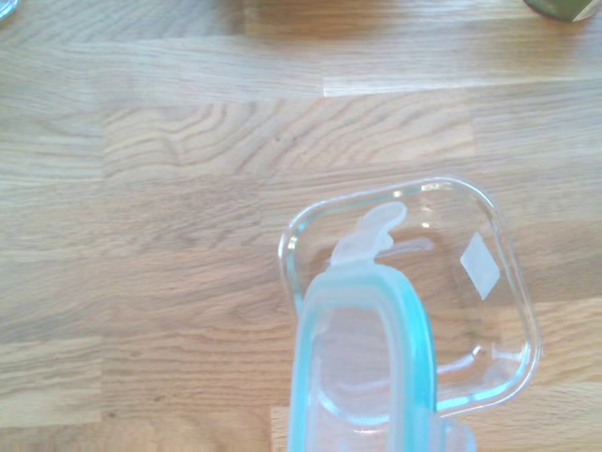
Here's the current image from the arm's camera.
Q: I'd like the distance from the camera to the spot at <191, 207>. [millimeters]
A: 371 mm.
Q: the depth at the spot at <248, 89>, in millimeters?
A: Around 392 mm.
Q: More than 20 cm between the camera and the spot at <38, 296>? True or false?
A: true
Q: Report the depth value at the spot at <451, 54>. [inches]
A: Depth: 15.9 in.
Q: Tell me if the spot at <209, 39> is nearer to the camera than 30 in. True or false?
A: true
